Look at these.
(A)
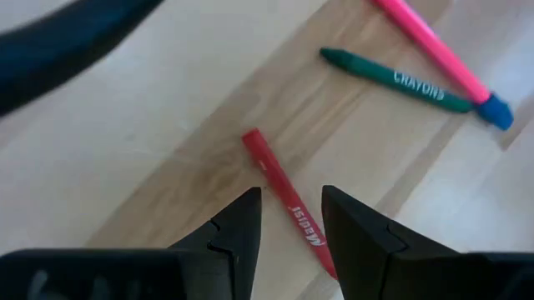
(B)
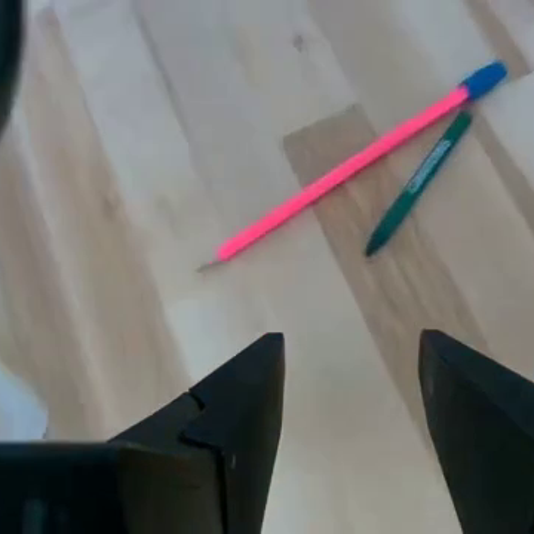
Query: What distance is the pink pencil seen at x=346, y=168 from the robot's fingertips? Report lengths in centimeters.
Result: About 14.8 centimeters from the pink pencil seen at x=346, y=168.
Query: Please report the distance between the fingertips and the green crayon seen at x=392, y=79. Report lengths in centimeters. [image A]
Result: Something like 7.5 centimeters.
